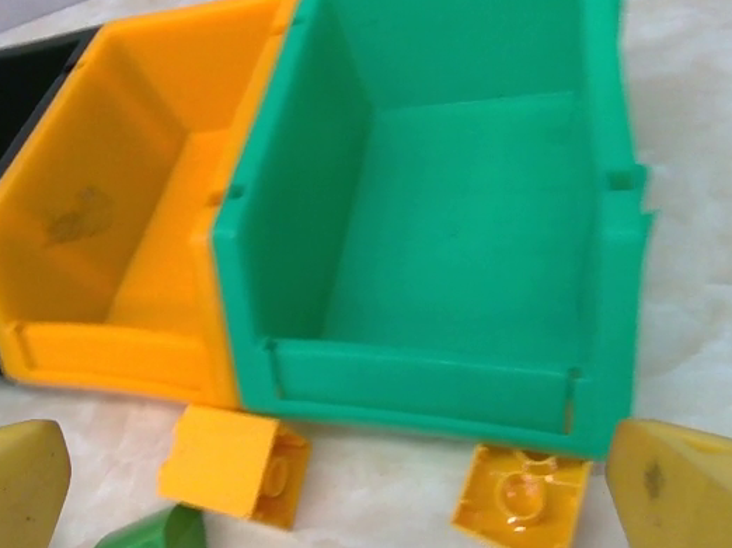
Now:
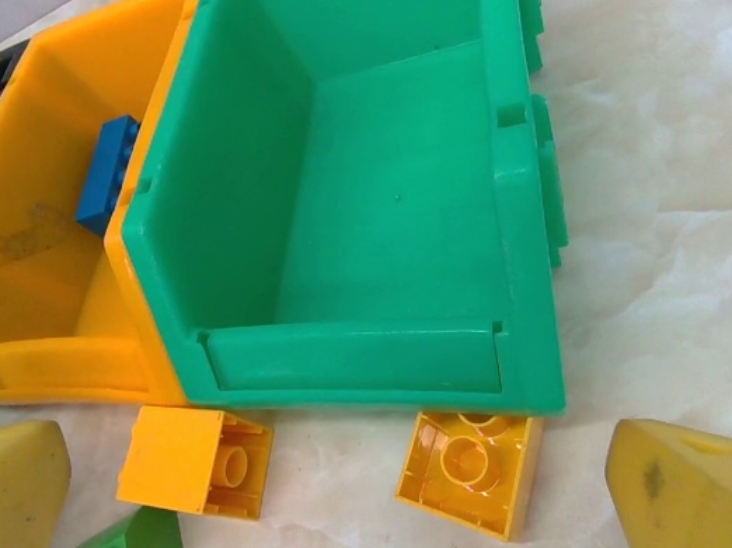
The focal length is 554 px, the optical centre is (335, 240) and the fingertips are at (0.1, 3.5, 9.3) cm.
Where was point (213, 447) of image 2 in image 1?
[265, 455]
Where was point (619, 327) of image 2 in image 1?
[664, 386]
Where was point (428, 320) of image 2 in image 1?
[503, 357]
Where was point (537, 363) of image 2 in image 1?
[609, 411]
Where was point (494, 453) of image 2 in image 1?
[549, 492]
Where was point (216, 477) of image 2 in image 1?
[264, 484]
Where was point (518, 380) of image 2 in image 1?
[587, 425]
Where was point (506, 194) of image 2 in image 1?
[612, 252]
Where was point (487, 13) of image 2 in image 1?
[594, 79]
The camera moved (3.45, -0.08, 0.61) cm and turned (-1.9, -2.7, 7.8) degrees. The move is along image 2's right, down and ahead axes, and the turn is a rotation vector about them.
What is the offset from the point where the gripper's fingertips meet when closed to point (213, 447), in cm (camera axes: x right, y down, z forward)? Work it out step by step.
Match in image 1: (265, 455)
Lens distortion: small
With the camera's turn undone = (265, 455) rotated by (1.9, 2.7, -7.8) degrees = (320, 439)
Disparity in x = 320 - 213 = 107 px
Pixels from centre = 320 - 335 = -15 px
Depth = (focal length * move right - pixels from centre * move ahead) / disparity = (554 * 3.45 - (-15) * 0.61) / 107 = (1911.3 - (-9.15)) / 107 = 1920.45 / 107 = 17.9 cm
Right of the camera = (x - centre x) * depth / focal length = (213 - 335) * 17.9 / 554 = -3.9 cm
Down from the camera = (y - centre y) * depth / focal length = (447 - 240) * 17.9 / 554 = 6.7 cm
Offset = (right, down, depth) - fingertips = (-3.9, 6.7, 17.9) - (0.1, 3.5, 9.3) = (-4.0, 3.2, 8.6) cm
Between the fingers? no
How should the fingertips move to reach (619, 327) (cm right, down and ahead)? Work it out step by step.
Match in image 1: (664, 386)
Lens distortion: small
With the camera's turn undone = (664, 386) rotated by (1.9, 2.7, -7.8) degrees = (714, 322)
Disparity in x = 714 - 619 = 95 px
Pixels from centre = 714 - 335 = 379 px
Depth = (focal length * move right - pixels from centre * move ahead) / disparity = (554 * 3.45 - 379 * 0.61) / 95 = (1911.3 - 231.19) / 95 = 1680.11 / 95 = 17.7 cm
Right of the camera = (x - centre x) * depth / focal length = (619 - 335) * 17.7 / 554 = 9.1 cm
Down from the camera = (y - centre y) * depth / focal length = (327 - 240) * 17.7 / 554 = 2.8 cm
Offset = (right, down, depth) - fingertips = (9.1, 2.8, 17.7) - (0.1, 3.5, 9.3) = (9.0, -0.7, 8.4) cm
Between the fingers? no
